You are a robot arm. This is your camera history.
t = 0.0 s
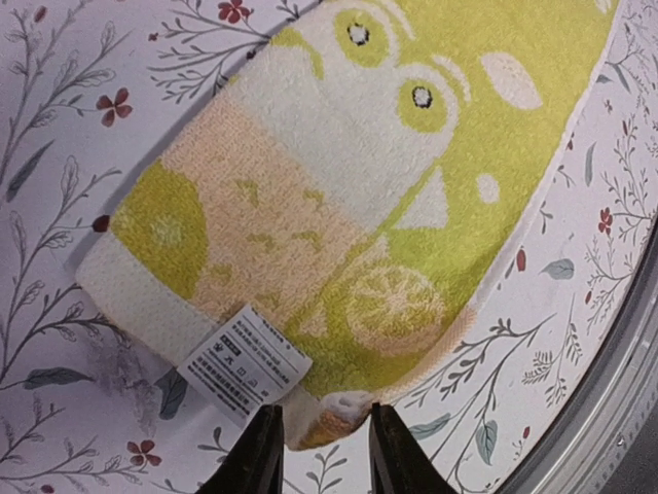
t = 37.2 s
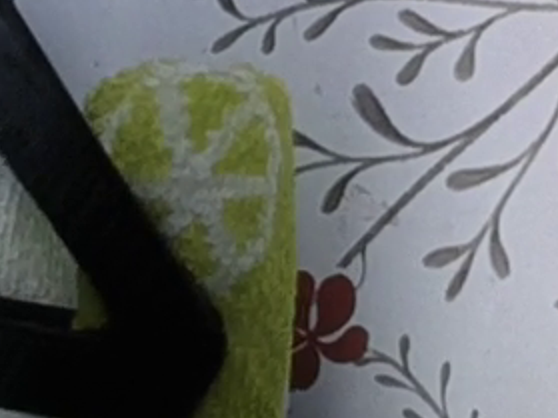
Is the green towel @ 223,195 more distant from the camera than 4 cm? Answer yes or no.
yes

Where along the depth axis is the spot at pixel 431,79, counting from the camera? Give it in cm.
About 10.6 cm from the camera.

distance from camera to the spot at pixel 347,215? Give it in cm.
Depth: 10.7 cm.

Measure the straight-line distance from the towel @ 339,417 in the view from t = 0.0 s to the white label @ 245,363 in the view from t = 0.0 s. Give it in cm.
I get 4.0 cm.

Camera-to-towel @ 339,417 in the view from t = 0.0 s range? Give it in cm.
It's about 11.7 cm away.

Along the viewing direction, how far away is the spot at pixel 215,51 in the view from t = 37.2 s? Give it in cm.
11.8 cm.

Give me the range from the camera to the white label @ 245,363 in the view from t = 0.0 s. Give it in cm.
Estimated at 11.2 cm.

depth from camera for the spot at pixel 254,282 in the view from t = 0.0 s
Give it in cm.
11.3 cm, roughly.

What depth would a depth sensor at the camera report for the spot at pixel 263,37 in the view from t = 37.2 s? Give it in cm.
I'd say 11.6 cm.

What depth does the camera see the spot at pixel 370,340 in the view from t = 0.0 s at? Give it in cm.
Approximately 12.3 cm.

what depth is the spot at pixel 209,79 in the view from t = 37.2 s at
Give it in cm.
The camera is 9.3 cm from the spot at pixel 209,79 in the view from t = 37.2 s.

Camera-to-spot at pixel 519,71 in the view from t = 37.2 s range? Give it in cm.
It's 10.1 cm away.

